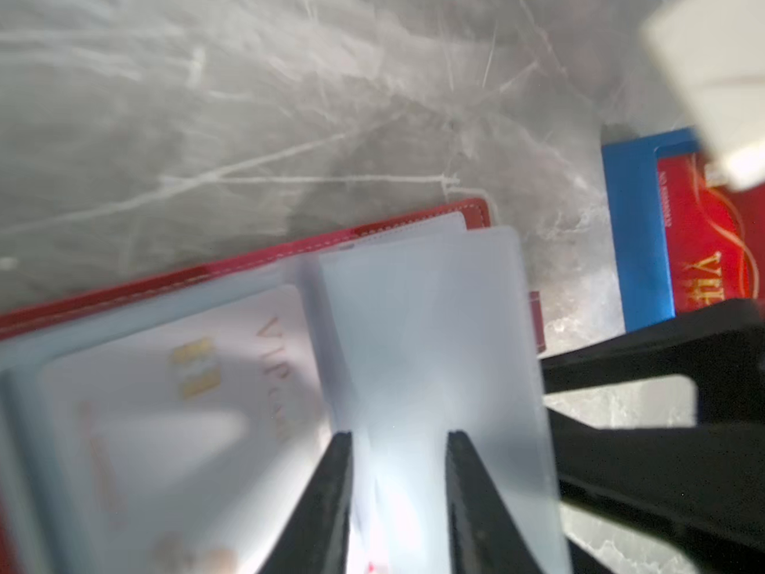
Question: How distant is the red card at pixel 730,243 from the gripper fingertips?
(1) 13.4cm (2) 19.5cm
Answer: 2

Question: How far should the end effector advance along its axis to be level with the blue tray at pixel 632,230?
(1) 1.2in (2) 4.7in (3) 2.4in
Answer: 2

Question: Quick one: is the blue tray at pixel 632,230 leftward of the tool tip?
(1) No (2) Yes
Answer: 1

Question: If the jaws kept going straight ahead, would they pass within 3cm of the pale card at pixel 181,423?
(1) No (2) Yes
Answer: 1

